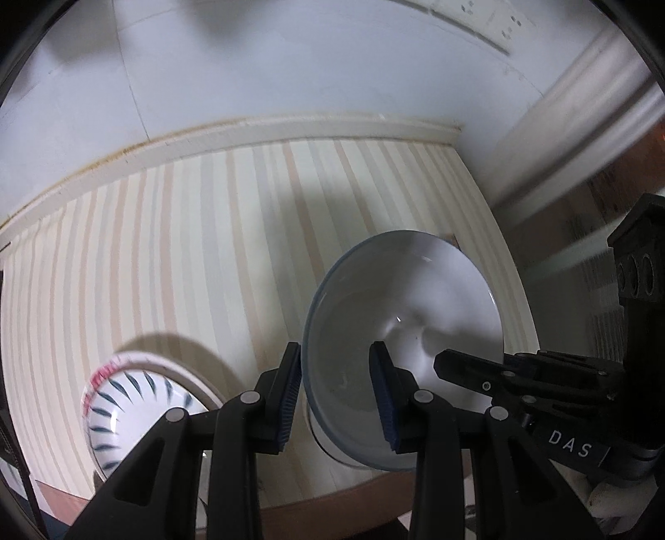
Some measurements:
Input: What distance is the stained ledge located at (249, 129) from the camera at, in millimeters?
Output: approx. 302 millimeters
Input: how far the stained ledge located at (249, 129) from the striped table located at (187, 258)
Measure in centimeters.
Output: approx. 19.9 centimeters
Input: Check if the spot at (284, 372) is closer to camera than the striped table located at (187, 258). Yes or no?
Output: yes
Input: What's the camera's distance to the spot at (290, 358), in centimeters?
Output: approx. 10.0 centimeters
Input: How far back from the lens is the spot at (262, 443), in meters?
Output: approx. 0.062 meters
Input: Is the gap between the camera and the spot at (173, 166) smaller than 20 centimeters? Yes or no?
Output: no
